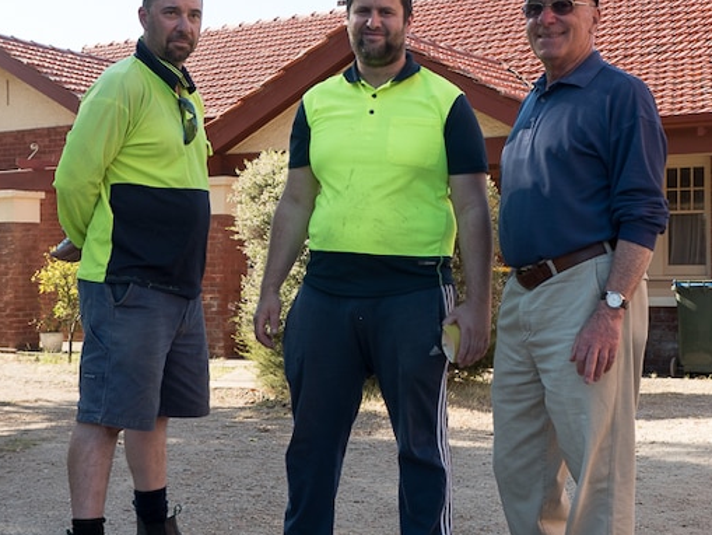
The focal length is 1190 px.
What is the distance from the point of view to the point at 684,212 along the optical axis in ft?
46.8

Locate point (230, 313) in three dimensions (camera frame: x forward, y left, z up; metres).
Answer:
(15.16, 1.60, -0.58)

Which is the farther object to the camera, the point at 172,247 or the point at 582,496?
the point at 172,247

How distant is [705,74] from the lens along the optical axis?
1370 centimetres

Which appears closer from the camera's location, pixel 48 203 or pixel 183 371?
pixel 183 371

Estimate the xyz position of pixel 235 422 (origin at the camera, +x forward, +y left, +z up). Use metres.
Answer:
(8.76, 0.89, -1.14)

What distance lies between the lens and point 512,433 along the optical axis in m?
3.76

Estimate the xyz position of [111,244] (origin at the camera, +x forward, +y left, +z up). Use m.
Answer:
(4.02, 0.82, 0.08)

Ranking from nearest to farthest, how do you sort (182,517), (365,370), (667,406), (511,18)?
(365,370), (182,517), (667,406), (511,18)

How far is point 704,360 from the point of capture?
12.3m

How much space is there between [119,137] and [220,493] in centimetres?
252

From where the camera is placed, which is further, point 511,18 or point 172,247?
point 511,18

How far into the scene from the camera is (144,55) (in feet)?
13.7

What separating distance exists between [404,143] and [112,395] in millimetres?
1261

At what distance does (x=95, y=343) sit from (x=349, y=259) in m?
0.89

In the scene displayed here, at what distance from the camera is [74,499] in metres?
3.89

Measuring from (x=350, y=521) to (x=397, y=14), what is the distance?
246 centimetres

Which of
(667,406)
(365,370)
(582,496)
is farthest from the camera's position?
(667,406)

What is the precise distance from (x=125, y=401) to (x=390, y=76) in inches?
54.7

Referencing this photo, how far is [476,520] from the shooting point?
5.36 meters

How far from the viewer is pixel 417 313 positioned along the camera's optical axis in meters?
3.86

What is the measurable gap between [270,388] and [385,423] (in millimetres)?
1574

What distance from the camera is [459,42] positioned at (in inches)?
651
